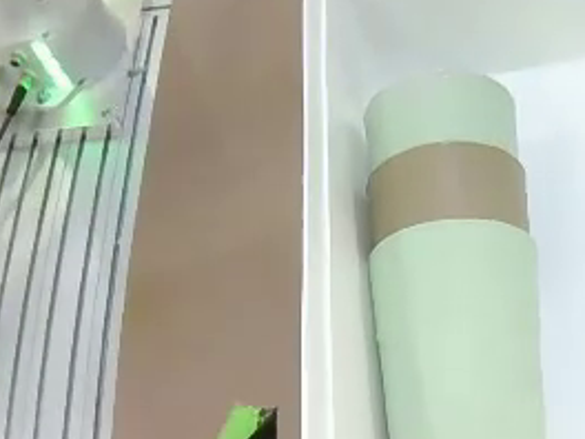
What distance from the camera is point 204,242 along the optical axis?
60.0 centimetres

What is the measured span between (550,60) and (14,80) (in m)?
0.62

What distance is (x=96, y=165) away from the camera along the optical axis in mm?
844

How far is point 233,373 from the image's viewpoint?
539 millimetres

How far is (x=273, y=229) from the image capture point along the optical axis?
595 millimetres

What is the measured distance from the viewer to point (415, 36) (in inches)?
18.65

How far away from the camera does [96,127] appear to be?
34.24 inches

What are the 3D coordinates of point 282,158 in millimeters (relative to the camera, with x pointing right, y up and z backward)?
(-8, 48, -630)

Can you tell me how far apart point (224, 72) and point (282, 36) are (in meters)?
0.06

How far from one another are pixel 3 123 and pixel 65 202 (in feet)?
0.40

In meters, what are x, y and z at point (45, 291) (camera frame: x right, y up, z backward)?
(-0.248, -0.072, -0.769)

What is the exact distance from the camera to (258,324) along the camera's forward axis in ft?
1.82

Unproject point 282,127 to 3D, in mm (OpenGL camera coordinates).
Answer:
(-9, 74, -646)

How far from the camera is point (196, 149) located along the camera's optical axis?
0.65 meters

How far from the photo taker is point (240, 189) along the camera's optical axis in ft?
2.03

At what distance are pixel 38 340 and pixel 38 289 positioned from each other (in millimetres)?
56
